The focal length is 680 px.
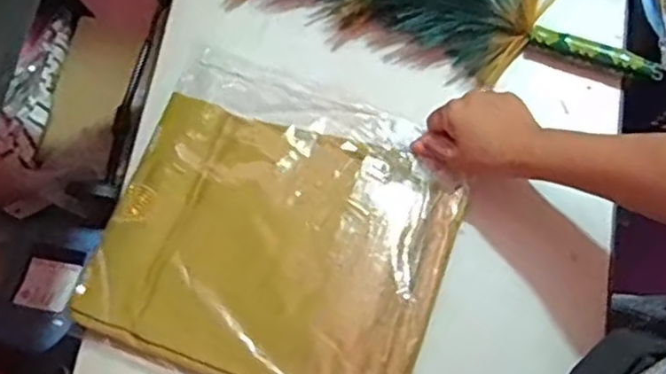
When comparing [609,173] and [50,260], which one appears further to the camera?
[50,260]

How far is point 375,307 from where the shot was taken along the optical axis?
1.874ft

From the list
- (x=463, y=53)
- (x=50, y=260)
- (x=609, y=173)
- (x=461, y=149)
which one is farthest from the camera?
(x=50, y=260)

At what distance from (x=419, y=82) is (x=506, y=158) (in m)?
0.15

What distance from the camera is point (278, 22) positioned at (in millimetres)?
683

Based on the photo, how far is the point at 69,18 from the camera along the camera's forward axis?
3.821 feet

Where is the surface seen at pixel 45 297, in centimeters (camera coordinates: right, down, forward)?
(-43.0, 16.7, 108.7)

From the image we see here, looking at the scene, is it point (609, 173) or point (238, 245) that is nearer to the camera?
point (609, 173)

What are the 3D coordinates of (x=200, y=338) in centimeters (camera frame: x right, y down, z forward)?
(-10.9, 12.7, 58.7)

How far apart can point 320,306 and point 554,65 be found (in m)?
0.31

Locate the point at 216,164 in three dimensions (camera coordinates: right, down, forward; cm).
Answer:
(-10.1, -2.0, 61.8)

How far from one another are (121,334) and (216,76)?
24.8 centimetres

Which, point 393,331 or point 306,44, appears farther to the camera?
point 306,44

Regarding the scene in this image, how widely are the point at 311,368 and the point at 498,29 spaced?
343mm

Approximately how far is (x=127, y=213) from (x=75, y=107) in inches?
23.07

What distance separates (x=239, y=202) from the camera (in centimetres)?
60.7

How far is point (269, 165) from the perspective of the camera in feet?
2.01

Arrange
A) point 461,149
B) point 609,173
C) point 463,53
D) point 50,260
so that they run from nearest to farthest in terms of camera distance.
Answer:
point 609,173 < point 461,149 < point 463,53 < point 50,260

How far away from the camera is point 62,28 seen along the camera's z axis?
1163 mm

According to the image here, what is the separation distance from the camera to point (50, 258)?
1107mm

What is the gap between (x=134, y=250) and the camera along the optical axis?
1.990ft

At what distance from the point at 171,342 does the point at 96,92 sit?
26.50 inches

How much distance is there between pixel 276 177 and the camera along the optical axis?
609mm
